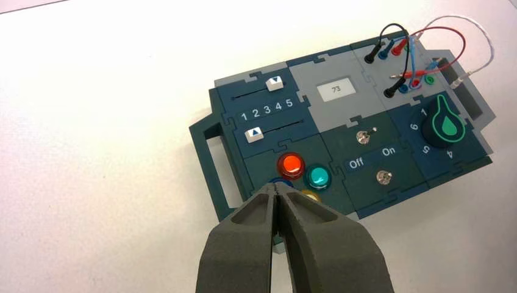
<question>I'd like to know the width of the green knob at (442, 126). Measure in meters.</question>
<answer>Roughly 0.047m</answer>
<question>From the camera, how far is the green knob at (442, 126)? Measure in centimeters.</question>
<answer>Roughly 31.7cm</answer>
